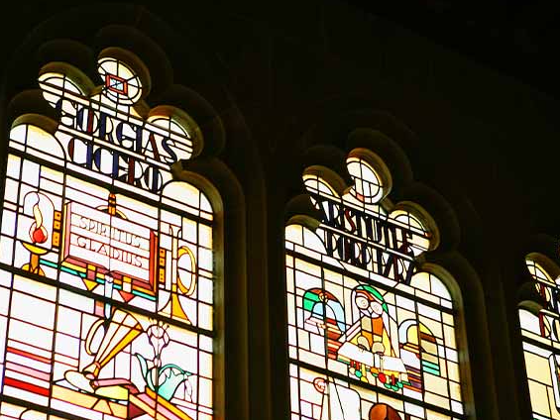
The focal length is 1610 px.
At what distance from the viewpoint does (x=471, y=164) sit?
1104cm

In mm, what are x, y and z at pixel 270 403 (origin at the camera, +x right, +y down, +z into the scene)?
(-54, 1062, 8802)

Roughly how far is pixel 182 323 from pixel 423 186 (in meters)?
2.40

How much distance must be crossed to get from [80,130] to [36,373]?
1719 mm

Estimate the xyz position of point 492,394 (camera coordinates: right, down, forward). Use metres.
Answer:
(1.31, 1.14, 9.87)

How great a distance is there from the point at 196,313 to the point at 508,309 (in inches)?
92.0

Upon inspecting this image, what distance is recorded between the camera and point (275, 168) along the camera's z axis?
9921 millimetres

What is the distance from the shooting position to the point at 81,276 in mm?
8773

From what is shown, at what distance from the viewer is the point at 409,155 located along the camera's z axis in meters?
10.8

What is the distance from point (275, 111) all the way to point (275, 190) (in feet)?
2.11

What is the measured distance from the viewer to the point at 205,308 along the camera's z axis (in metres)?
9.18

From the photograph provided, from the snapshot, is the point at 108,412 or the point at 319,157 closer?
the point at 108,412

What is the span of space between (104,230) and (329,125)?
204 cm

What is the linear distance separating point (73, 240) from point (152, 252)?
1.67 feet

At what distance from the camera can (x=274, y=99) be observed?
10252 millimetres

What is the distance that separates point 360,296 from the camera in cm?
985

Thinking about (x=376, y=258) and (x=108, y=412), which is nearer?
(x=108, y=412)

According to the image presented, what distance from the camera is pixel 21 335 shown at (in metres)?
8.35

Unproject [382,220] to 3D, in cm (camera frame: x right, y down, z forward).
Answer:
(66, 7, 1043)

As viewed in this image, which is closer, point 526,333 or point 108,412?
point 108,412

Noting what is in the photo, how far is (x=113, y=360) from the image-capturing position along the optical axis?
28.2 ft
